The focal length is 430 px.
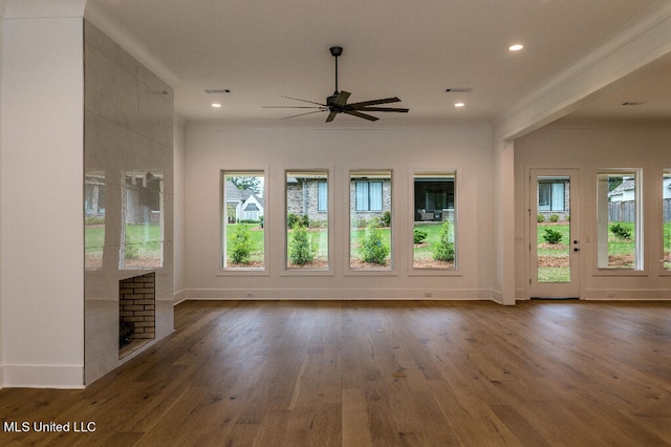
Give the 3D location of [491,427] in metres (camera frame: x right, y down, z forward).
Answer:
(1.00, 1.31, 2.77)

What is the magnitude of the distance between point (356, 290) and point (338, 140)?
271cm

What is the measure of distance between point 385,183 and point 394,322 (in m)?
2.93

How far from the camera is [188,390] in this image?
3400 millimetres

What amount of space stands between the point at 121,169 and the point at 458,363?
367cm

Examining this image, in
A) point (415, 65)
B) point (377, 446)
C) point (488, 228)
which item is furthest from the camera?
point (488, 228)

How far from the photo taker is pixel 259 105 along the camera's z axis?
6.61m

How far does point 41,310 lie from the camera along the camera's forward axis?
347cm

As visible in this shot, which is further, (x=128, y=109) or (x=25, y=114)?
(x=128, y=109)

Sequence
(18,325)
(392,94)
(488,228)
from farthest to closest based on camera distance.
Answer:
(488,228) > (392,94) > (18,325)

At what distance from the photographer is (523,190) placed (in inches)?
305

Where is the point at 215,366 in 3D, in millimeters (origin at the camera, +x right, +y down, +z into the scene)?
(-1112, 1325, 3990)

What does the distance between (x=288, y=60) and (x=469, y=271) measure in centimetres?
491

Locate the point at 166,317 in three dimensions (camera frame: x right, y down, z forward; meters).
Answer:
(-1.99, 1.10, 5.06)

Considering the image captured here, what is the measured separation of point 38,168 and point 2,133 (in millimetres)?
390

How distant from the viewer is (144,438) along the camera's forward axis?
2.63 meters

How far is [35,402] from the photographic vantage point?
3172 millimetres

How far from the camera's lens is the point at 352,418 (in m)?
2.90

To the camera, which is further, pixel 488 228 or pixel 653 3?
pixel 488 228

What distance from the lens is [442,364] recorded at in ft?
13.3

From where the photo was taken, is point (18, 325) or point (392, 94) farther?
point (392, 94)

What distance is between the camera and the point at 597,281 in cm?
772

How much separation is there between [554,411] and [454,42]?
11.3 ft
